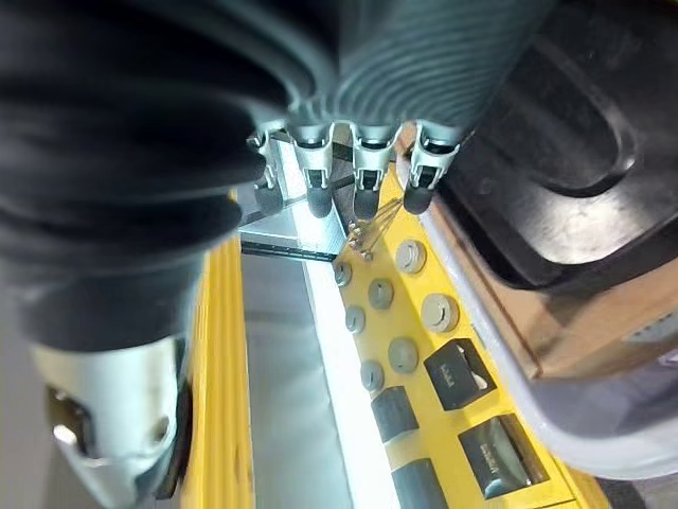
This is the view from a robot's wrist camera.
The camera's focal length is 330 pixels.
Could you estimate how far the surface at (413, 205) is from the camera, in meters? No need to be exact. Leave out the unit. 0.17
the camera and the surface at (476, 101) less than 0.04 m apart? No
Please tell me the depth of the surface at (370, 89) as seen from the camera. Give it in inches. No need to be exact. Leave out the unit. 3
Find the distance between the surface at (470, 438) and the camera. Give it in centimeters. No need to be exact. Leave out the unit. 61
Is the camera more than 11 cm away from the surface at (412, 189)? Yes
